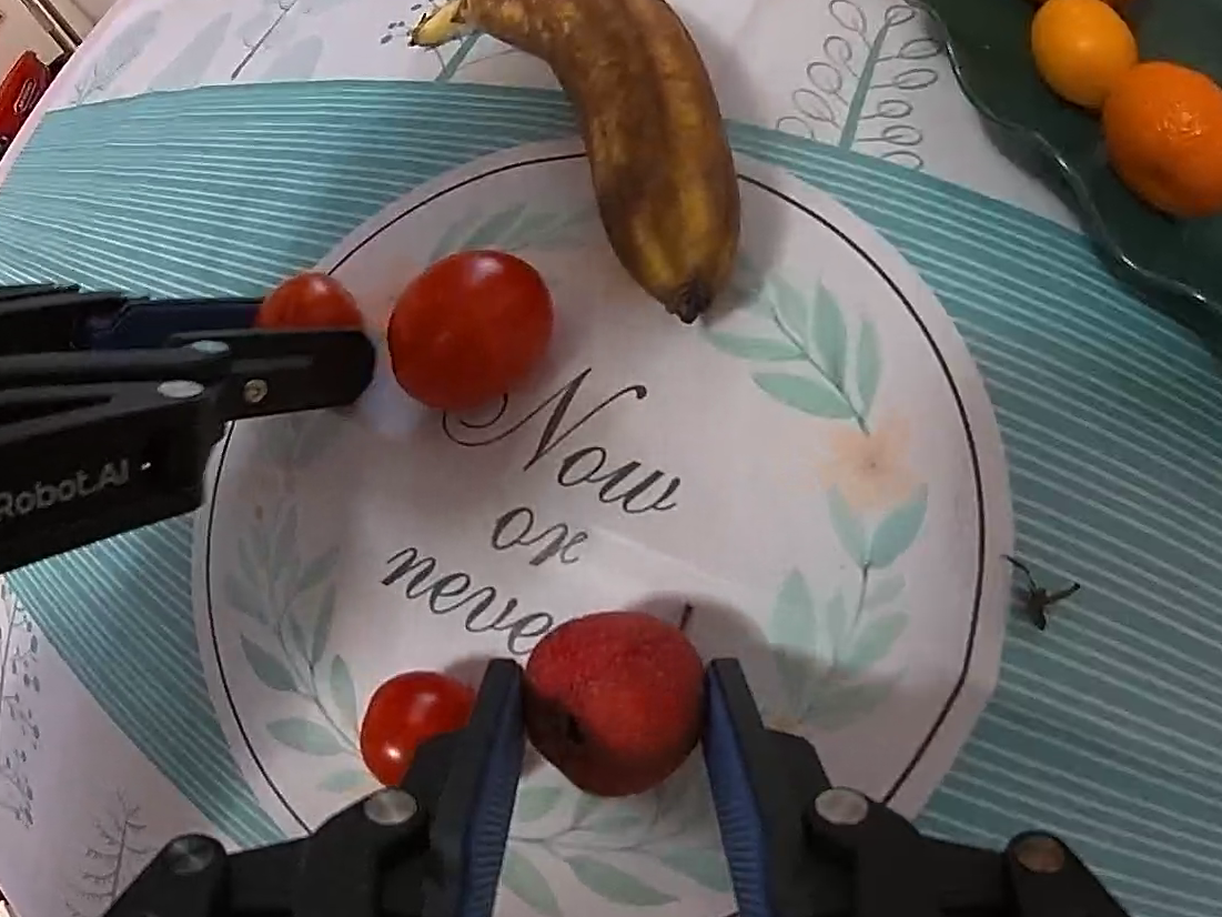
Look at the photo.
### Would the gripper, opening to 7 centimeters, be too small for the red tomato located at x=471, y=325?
No

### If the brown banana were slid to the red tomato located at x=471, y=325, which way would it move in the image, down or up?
Down

